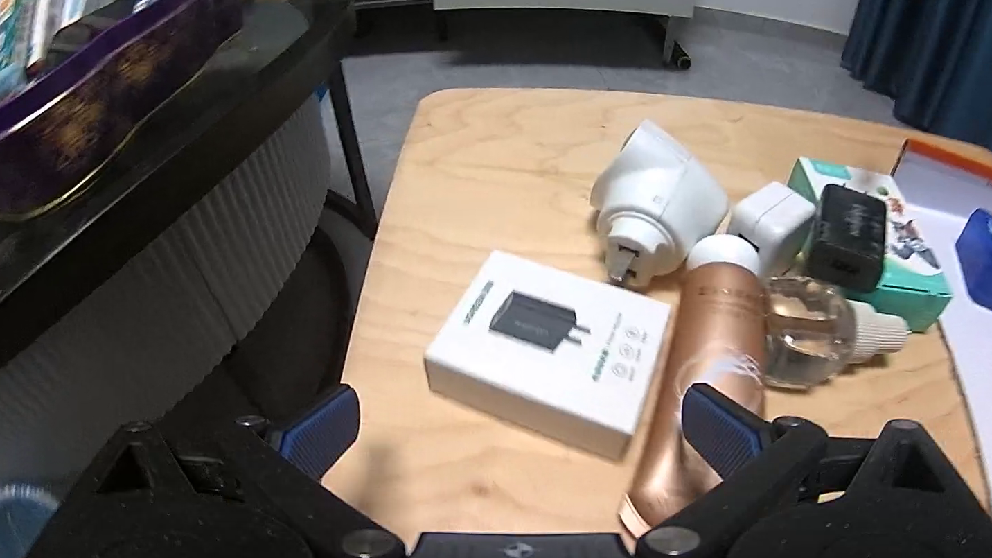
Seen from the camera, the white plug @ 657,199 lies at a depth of 210 mm.
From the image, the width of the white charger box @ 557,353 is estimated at 74 mm.
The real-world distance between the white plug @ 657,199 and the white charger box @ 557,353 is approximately 80 mm.
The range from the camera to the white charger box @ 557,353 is 175 mm.
